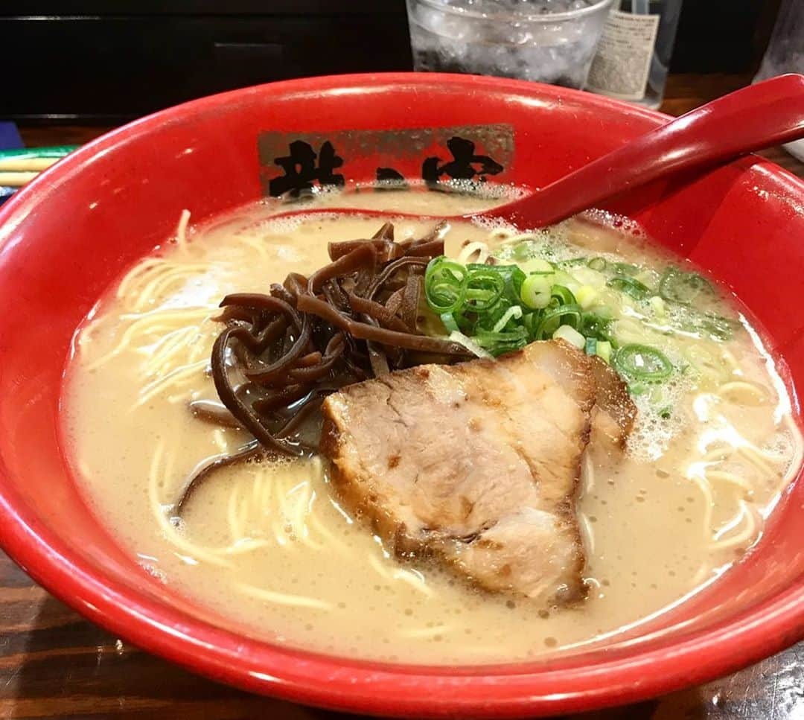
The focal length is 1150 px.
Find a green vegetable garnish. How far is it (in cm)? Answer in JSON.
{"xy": [642, 363], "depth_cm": 31.9}
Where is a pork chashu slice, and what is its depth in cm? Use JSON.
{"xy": [473, 466], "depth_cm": 27.6}
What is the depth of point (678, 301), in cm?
34.3
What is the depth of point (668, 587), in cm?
26.8
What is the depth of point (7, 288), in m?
0.29
